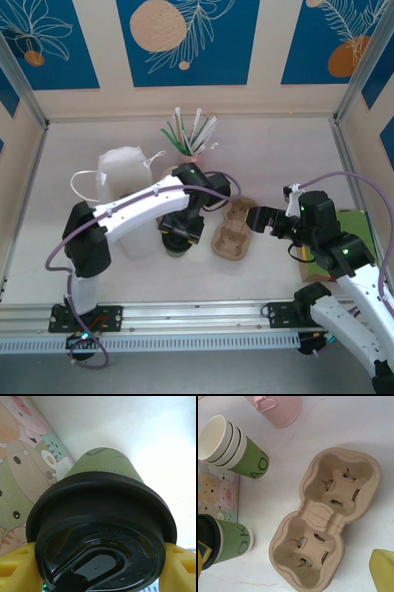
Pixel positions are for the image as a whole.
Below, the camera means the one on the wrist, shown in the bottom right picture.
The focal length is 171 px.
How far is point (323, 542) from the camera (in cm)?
27.2
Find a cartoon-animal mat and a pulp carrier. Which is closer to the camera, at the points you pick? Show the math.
Cartoon-animal mat: pixel (210, 486), depth: about 34.9 cm
Pulp carrier: pixel (327, 523), depth: about 23.5 cm
Compare the depths: 23.5 < 34.9
Closer to the camera: pulp carrier
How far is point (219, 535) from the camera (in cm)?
26.3
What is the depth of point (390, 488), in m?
0.251
